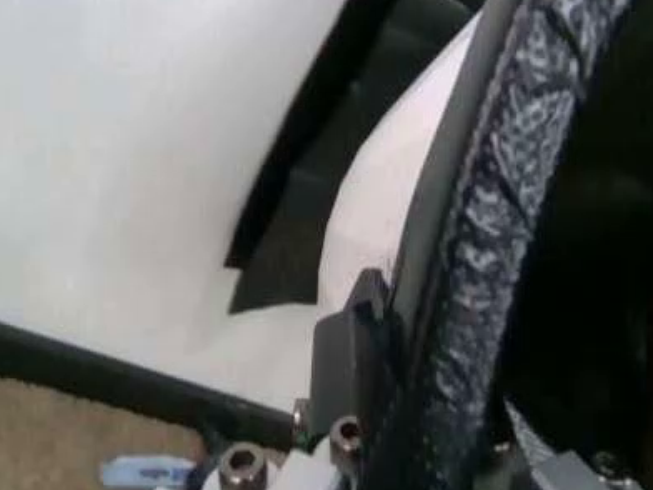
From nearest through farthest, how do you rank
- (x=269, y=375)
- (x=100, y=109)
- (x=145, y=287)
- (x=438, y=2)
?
1. (x=438, y=2)
2. (x=100, y=109)
3. (x=145, y=287)
4. (x=269, y=375)

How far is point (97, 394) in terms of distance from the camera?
0.542m

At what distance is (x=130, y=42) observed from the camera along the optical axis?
36.0cm

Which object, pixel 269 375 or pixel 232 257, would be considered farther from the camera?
pixel 269 375

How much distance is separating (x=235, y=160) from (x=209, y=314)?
142 millimetres

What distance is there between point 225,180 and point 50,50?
13.6 centimetres

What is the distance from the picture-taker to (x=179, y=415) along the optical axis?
0.583 m

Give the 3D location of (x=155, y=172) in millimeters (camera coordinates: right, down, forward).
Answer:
(-129, -41, 419)

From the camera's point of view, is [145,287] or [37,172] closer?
[37,172]

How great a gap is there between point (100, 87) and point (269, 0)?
12.2cm

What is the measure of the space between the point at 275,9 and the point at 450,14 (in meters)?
0.113

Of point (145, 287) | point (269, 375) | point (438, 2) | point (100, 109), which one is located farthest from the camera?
point (269, 375)

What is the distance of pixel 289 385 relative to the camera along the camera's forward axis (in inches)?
23.61

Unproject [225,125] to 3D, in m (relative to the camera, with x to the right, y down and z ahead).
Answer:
(-0.073, -0.065, 0.405)

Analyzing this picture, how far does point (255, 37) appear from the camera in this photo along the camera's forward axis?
1.222 feet

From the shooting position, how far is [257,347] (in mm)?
557

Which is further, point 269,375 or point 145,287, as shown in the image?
point 269,375

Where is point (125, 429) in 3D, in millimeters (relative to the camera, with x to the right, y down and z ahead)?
(-207, 143, 554)

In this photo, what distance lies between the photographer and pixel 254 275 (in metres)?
0.420

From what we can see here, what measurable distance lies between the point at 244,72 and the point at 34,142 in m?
0.152

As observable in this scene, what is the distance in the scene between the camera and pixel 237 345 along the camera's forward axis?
550 mm

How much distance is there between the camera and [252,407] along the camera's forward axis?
60.7 cm

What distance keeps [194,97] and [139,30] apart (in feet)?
0.161
